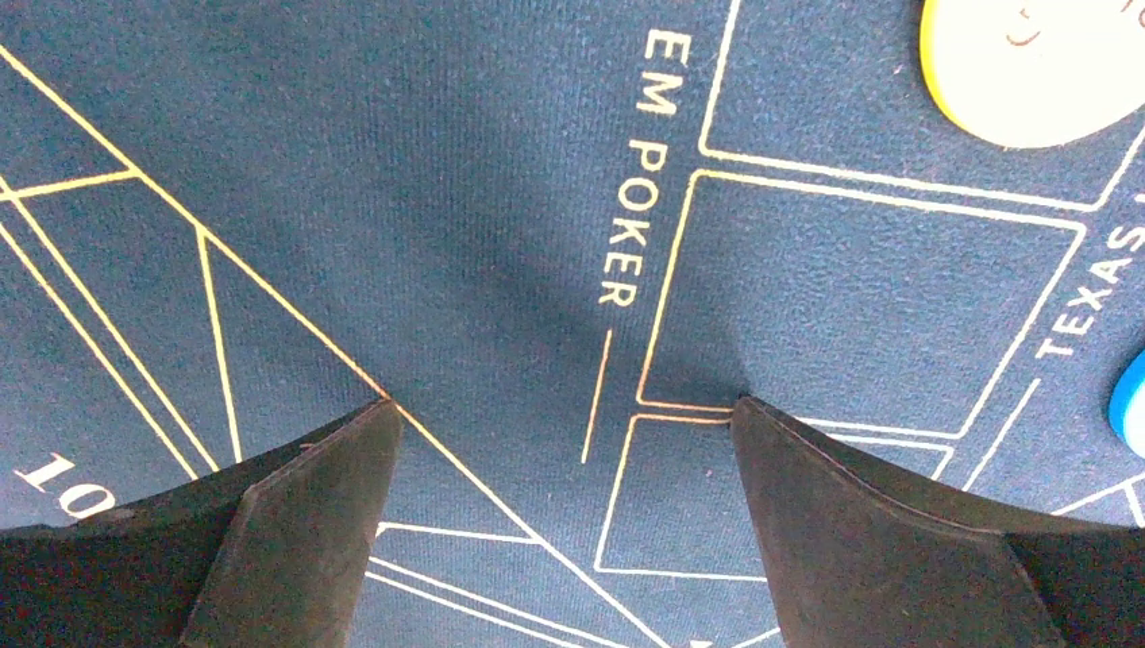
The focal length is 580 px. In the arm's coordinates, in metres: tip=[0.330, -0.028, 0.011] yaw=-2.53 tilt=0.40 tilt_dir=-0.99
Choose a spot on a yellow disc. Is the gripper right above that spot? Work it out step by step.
Yellow disc: pixel (1032, 61)
Where the gripper would land: (566, 403)
Offset right in the picture ≈ 0.085 m
Offset up in the picture ≈ 0.081 m
Picture right, in the arm's axes = (cos(yaw), sin(yaw)) = (cos(-2.53), sin(-2.53)) = (-0.819, -0.574)
Picture up, in the arm's axes = (-sin(yaw), cos(yaw)) = (0.574, -0.819)
Move = offset right * picture right + offset up * picture up = 0.085 * (-0.819, -0.574) + 0.081 * (0.574, -0.819) = (-0.023, -0.115) m
New position = tip + move = (0.330, -0.028) + (-0.023, -0.115) = (0.307, -0.143) m
Distance to move = sqrt((-0.023)^2 + (-0.115)^2) = 0.117 m
Lined up (within 0.02 m)? 0.117 >= 0.02, so no
